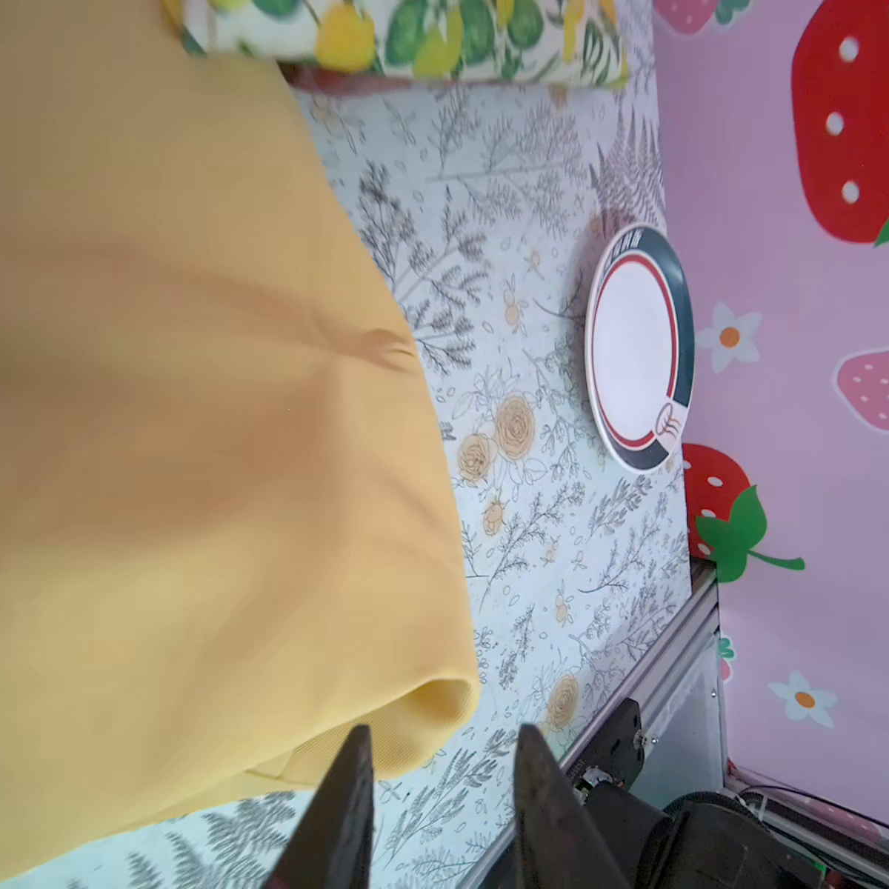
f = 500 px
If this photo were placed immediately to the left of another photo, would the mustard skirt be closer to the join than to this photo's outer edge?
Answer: no
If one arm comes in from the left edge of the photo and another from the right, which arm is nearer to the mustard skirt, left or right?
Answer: left
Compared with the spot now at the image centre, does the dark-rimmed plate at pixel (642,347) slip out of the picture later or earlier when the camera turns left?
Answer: earlier
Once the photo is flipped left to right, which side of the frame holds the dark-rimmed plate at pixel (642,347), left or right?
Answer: left
